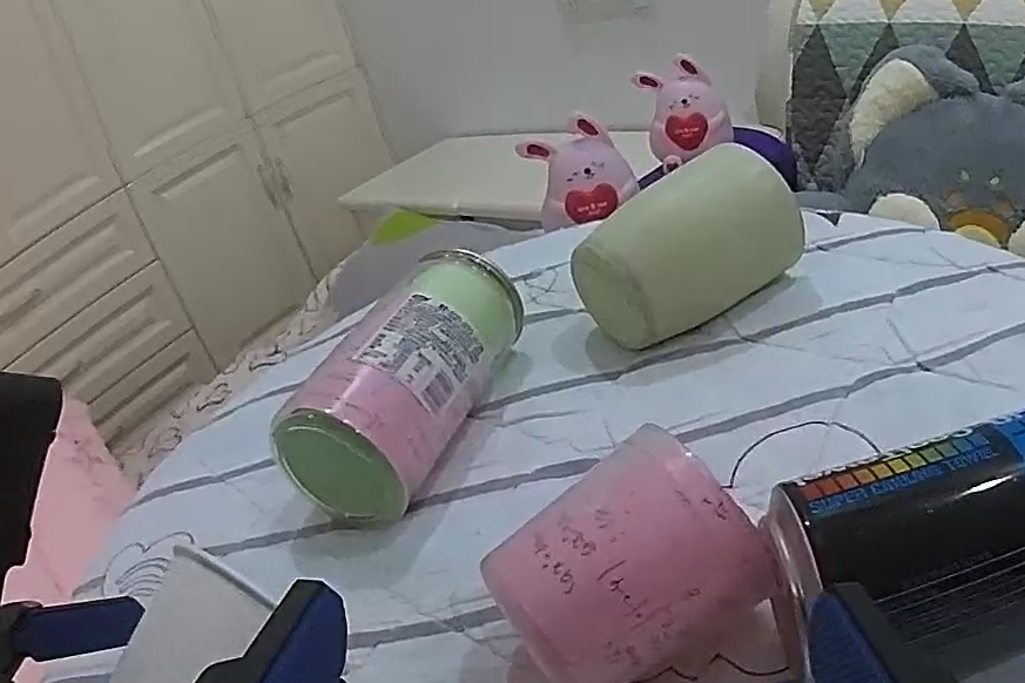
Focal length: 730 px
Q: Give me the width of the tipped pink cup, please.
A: 6.8 centimeters
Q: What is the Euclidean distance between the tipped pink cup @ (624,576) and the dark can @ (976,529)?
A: 9.2 centimeters
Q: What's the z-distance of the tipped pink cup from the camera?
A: 18.7 centimeters
